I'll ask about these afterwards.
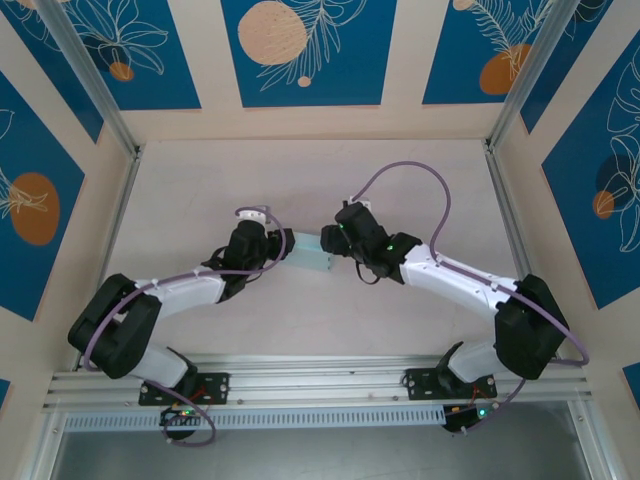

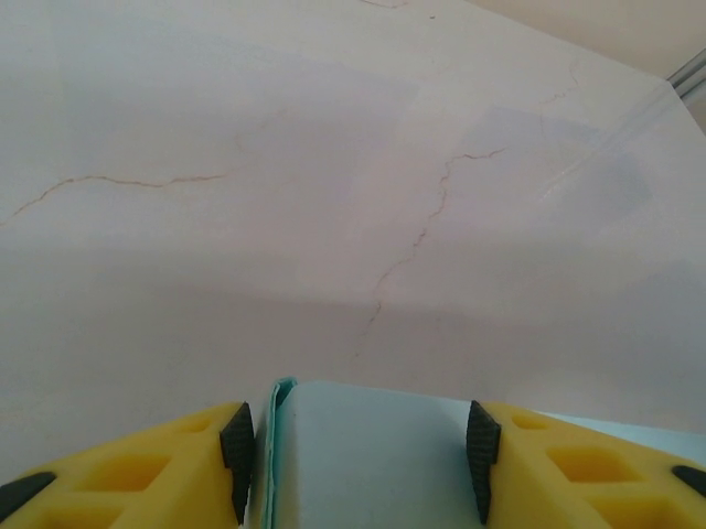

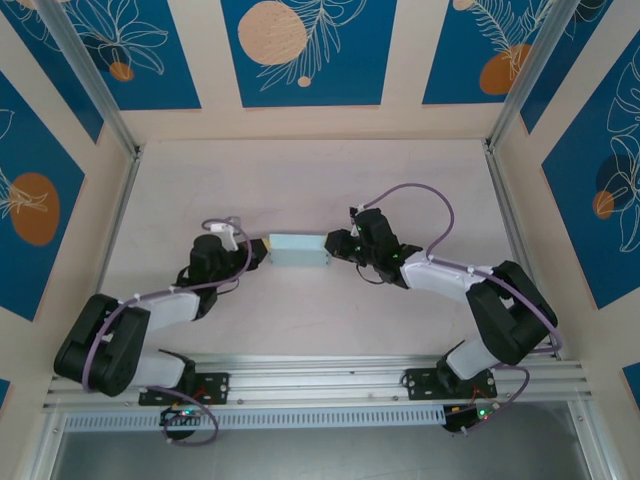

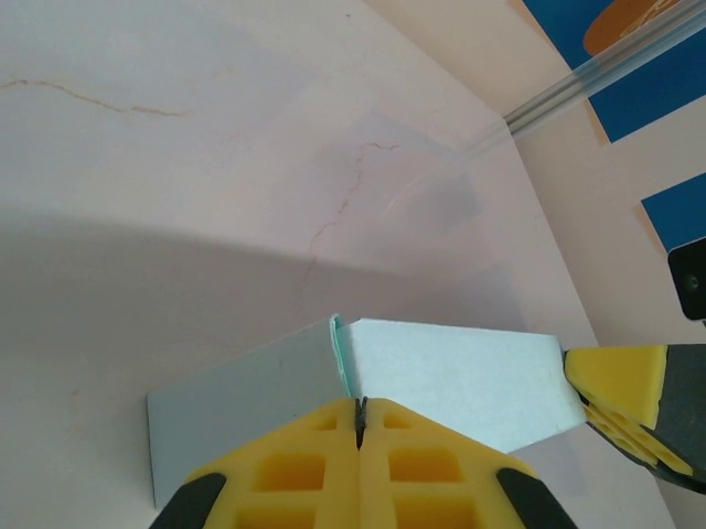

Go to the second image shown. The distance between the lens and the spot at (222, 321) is 19.2 cm.
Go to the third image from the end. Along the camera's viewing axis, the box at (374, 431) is 8.4 cm out.
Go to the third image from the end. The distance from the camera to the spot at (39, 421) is 14.9 cm.
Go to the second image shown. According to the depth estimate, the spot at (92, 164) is 20.1 cm from the camera.
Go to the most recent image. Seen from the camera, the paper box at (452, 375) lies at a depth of 13.2 cm.
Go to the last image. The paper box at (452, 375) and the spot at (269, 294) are 12.0 cm apart.
